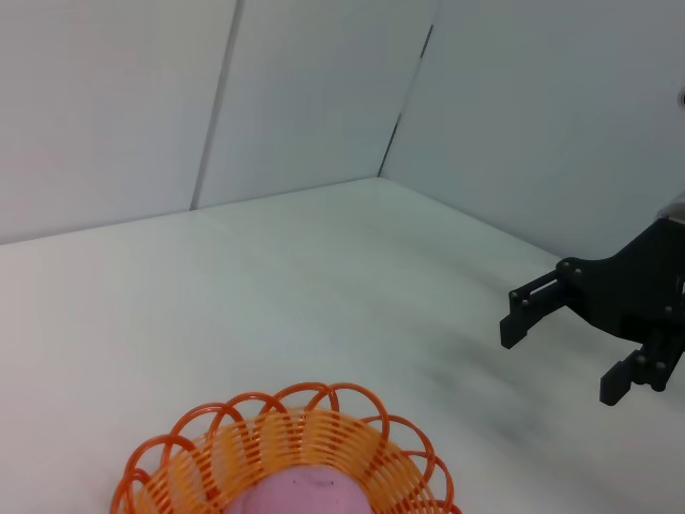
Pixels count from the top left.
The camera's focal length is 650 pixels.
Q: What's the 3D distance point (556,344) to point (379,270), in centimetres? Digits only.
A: 18.4
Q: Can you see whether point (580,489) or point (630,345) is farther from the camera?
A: point (630,345)
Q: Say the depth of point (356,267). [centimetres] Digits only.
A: 65.3
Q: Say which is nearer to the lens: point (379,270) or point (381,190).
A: point (379,270)
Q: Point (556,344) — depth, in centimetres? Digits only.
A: 63.1
